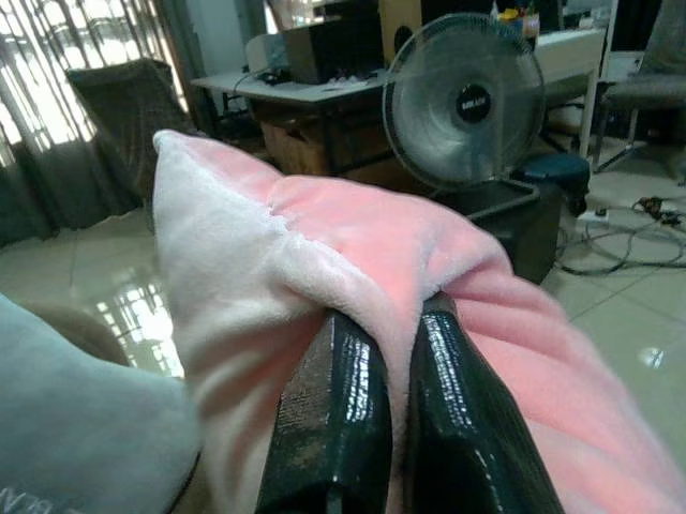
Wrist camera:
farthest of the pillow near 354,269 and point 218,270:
Point 218,270.
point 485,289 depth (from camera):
12 centimeters.
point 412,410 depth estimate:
7 centimeters.
